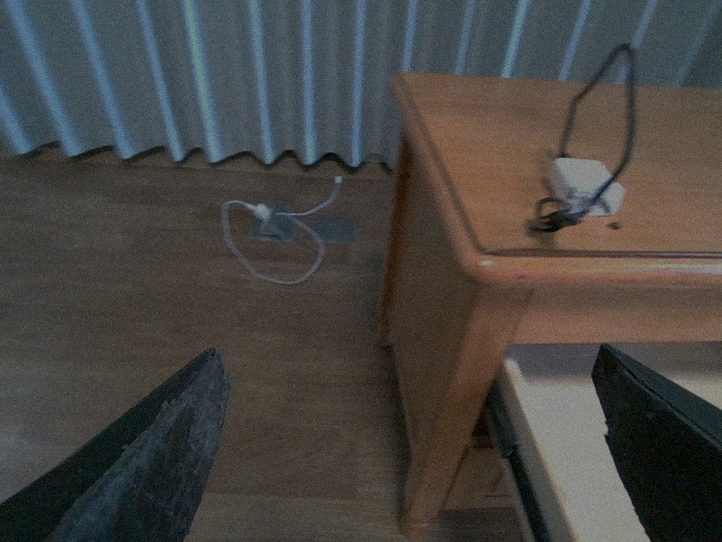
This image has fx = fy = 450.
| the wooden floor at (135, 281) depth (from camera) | 104 cm |
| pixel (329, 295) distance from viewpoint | 105 cm |
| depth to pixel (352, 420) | 79 cm |
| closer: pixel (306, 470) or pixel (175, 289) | Pixel (306, 470) |
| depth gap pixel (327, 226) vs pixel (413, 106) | 78 cm |
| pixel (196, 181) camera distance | 146 cm |
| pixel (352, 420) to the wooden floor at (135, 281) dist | 62 cm |
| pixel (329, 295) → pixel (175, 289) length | 35 cm |
